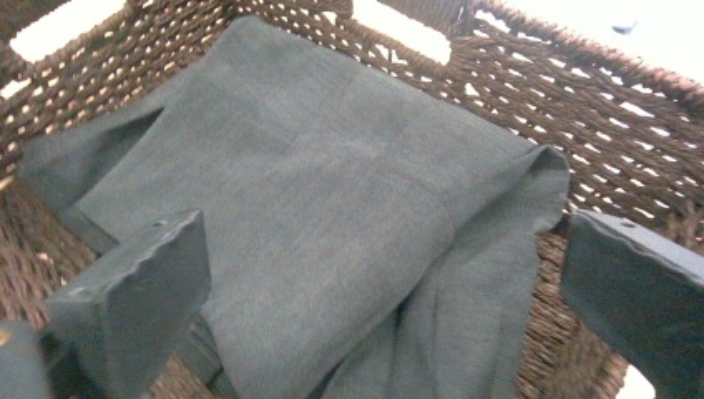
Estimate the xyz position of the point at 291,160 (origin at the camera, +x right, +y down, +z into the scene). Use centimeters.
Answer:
(-3.8, -2.4, 22.8)

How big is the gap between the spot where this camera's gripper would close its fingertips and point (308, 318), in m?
0.069

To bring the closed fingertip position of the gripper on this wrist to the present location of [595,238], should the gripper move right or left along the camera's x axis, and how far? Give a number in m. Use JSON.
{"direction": "right", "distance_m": 0.043}

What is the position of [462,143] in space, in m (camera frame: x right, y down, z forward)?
(0.062, -0.031, 0.202)

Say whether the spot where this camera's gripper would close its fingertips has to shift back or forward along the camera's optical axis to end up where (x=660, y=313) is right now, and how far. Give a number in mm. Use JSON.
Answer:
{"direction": "back", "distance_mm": 48}

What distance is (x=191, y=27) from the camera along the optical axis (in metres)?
0.308

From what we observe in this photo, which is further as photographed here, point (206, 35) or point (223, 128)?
point (206, 35)

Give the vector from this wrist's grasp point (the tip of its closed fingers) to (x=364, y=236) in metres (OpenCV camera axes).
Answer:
(-0.002, 0.012, 0.069)

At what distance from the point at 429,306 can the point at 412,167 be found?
0.074 m

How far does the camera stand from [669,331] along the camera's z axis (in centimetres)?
6.3

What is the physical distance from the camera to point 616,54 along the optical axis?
0.543 feet

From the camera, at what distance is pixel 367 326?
16.7cm

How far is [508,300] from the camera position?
0.595ft

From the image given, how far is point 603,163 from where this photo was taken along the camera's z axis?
0.650 feet

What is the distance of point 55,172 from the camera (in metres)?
0.223

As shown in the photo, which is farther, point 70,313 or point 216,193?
point 216,193

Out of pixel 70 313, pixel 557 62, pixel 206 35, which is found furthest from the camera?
pixel 206 35

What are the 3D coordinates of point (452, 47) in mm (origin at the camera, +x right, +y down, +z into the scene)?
(60, -90, 214)

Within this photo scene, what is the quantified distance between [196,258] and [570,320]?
22.0 centimetres

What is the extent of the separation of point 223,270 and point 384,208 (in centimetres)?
9.6

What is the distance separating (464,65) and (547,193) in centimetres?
8.9

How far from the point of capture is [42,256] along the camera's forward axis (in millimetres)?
230

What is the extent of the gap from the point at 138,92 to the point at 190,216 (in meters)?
0.280

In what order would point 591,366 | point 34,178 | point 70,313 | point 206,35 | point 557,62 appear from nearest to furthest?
point 70,313
point 591,366
point 557,62
point 34,178
point 206,35

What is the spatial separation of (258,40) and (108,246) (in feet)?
0.545

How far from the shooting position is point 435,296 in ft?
0.584

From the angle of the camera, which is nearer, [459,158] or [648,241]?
[648,241]
